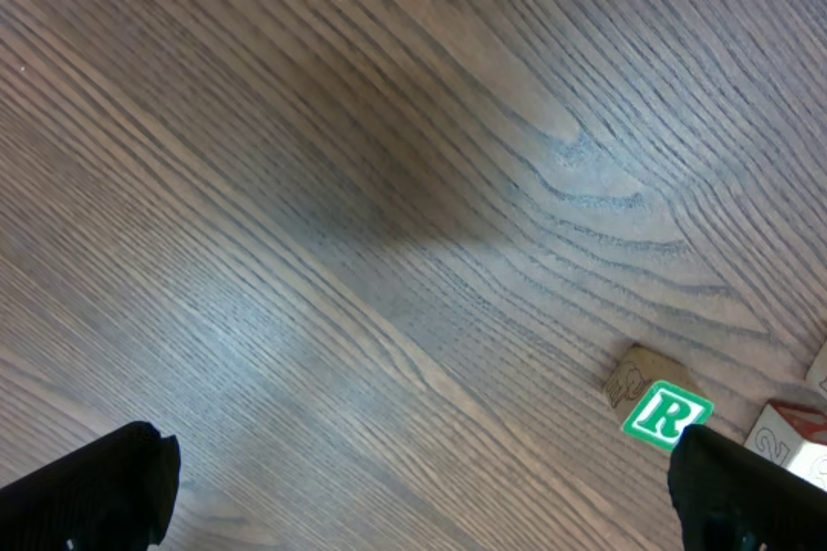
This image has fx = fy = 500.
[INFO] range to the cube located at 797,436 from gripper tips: 0.221 meters
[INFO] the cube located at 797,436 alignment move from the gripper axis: right: 0.177 meters, down: 0.091 meters
